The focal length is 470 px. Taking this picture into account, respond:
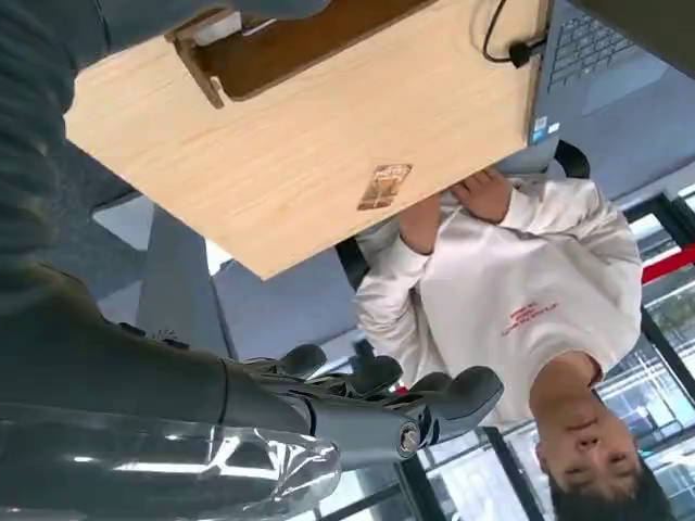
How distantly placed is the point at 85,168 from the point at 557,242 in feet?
4.134

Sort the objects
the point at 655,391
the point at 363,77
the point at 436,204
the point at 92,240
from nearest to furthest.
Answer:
the point at 363,77
the point at 436,204
the point at 92,240
the point at 655,391

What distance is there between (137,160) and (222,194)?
0.327 feet

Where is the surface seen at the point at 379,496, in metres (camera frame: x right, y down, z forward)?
(0.227, 1.651, 3.249)

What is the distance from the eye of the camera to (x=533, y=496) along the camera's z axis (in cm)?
303.5

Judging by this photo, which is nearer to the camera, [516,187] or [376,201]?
[376,201]

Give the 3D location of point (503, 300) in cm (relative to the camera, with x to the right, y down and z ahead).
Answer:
(33.2, 8.4, 97.9)

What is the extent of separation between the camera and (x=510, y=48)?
46.9cm

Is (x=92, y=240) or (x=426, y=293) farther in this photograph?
(x=92, y=240)

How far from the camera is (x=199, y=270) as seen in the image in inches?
57.83

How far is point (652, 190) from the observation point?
329.2 centimetres

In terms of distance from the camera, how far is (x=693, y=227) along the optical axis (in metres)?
3.174

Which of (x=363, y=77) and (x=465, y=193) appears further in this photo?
(x=465, y=193)

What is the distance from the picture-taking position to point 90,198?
1.444 metres

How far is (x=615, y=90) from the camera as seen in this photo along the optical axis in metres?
0.589

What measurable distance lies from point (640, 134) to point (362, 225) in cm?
262.6

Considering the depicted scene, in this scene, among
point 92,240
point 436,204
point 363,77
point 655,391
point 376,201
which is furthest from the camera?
point 655,391

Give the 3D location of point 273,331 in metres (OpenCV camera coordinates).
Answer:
(-0.450, 0.436, 2.914)

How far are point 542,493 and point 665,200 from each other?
227.7 cm

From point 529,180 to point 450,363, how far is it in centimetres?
42.0

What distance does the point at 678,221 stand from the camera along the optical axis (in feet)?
10.630

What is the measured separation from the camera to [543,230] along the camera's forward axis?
3.185 feet

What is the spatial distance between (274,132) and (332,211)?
0.578 feet
